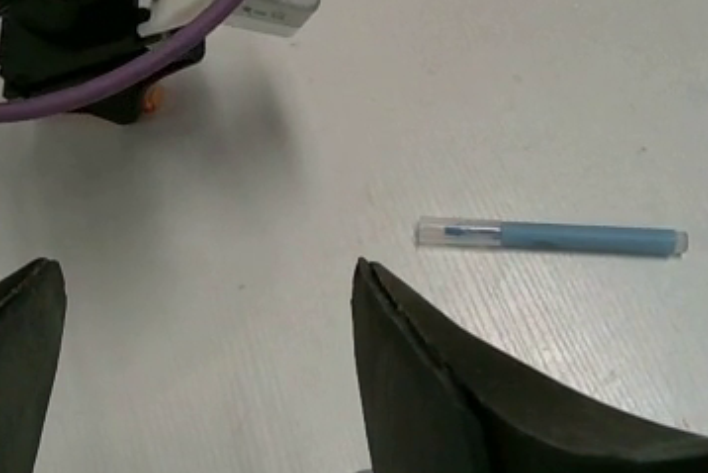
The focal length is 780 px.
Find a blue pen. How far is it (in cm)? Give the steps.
Position in the image: (447, 232)
Edge pixels: (418, 231), (686, 244)
Size in the image = √((686 - 418)² + (244 - 231)²) = 268 px
True size ≈ 11.9 cm
Depth = focal length · true size / size in the image = 780 · 11.9 / 268 = 34.6 cm
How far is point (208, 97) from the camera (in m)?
0.44
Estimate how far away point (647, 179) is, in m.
0.37
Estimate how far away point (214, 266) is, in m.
0.40
